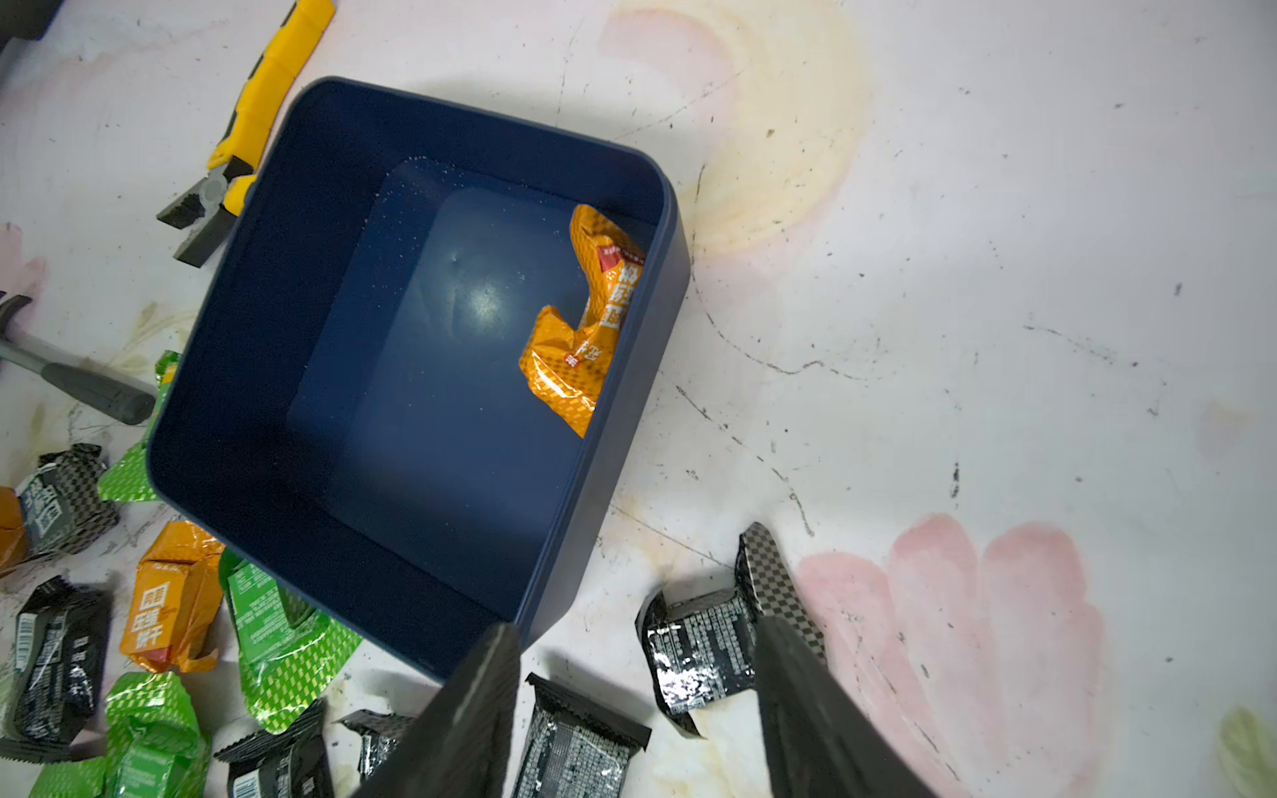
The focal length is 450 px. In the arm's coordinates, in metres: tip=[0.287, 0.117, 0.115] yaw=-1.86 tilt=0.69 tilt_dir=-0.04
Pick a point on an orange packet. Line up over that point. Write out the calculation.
Orange packet: at (565, 361)
Going straight down, the gripper lands at: (681, 569)
Error right in the picture: about -0.045 m
Error up in the picture: about 0.080 m
Picture right, in the arm's axes = (cos(yaw), sin(yaw)) = (cos(-1.86), sin(-1.86)) = (-0.285, -0.958)
Picture up, in the arm's axes = (-sin(yaw), cos(yaw)) = (0.958, -0.285)
Move = error right * picture right + error up * picture up = -0.045 * (-0.285, -0.958) + 0.080 * (0.958, -0.285) = (0.089, 0.020) m
New position = tip + move = (0.287, 0.117) + (0.089, 0.020) = (0.376, 0.137) m
Length of the move = sqrt(0.089^2 + 0.020^2) = 0.091 m
Lined up before moving (within 0.02 m)? 0.091 >= 0.02, so no
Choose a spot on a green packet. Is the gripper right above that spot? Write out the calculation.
Green packet: at (294, 646)
Going straight down, the gripper lands at: (681, 569)
Error right in the picture: about -0.186 m
Error up in the picture: about -0.040 m
Picture right, in the arm's axes = (cos(yaw), sin(yaw)) = (cos(-1.86), sin(-1.86)) = (-0.285, -0.958)
Picture up, in the arm's axes = (-sin(yaw), cos(yaw)) = (0.958, -0.285)
Move = error right * picture right + error up * picture up = -0.186 * (-0.285, -0.958) + (-0.040) * (0.958, -0.285) = (0.015, 0.190) m
New position = tip + move = (0.287, 0.117) + (0.015, 0.190) = (0.302, 0.307) m
Length of the move = sqrt(0.015^2 + 0.190^2) = 0.191 m
Lined up (within 0.02 m)? 0.191 >= 0.02, so no
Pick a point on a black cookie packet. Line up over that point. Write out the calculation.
Black cookie packet: at (277, 763)
Going straight down, the gripper lands at: (681, 569)
Error right in the picture: about -0.186 m
Error up in the picture: about -0.086 m
Picture right, in the arm's axes = (cos(yaw), sin(yaw)) = (cos(-1.86), sin(-1.86)) = (-0.285, -0.958)
Picture up, in the arm's axes = (-sin(yaw), cos(yaw)) = (0.958, -0.285)
Move = error right * picture right + error up * picture up = -0.186 * (-0.285, -0.958) + (-0.086) * (0.958, -0.285) = (-0.029, 0.203) m
New position = tip + move = (0.287, 0.117) + (-0.029, 0.203) = (0.258, 0.320) m
Length of the move = sqrt((-0.029)^2 + 0.203^2) = 0.205 m
Lined up before moving (within 0.02 m)? 0.205 >= 0.02, so no
